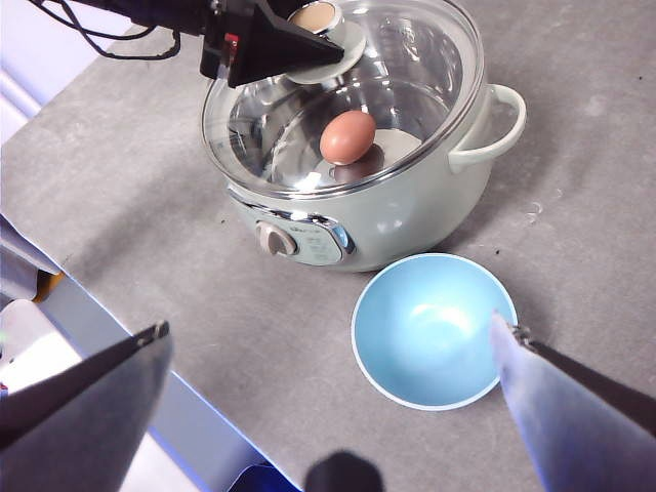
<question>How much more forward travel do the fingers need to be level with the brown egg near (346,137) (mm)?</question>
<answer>310 millimeters</answer>
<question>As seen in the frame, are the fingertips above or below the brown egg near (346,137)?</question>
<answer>Below</answer>
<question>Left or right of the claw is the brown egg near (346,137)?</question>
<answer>Right</answer>
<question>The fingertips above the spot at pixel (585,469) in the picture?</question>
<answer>Yes</answer>
